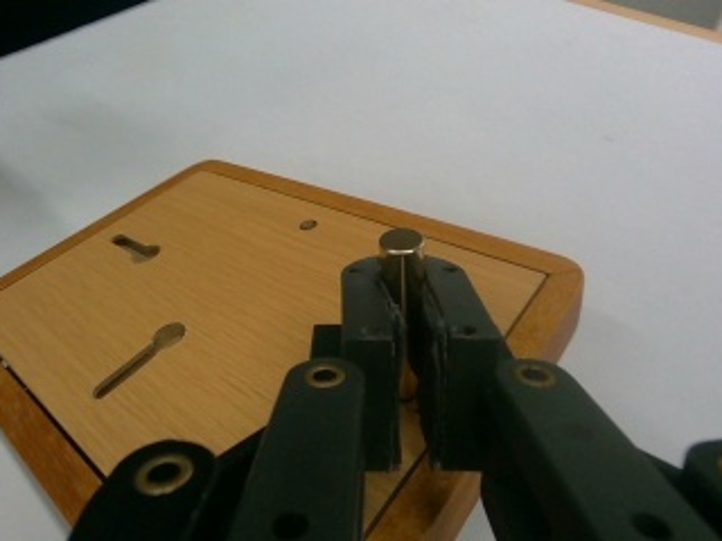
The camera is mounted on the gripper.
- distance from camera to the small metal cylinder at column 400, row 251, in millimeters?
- Roughly 97 mm
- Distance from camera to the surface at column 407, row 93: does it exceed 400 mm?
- Nope
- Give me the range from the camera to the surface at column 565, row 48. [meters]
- Roughly 0.31 m
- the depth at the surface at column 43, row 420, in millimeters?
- Roughly 138 mm
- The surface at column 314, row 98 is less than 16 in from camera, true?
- Yep
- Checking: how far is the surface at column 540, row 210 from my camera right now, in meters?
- Roughly 0.22 m
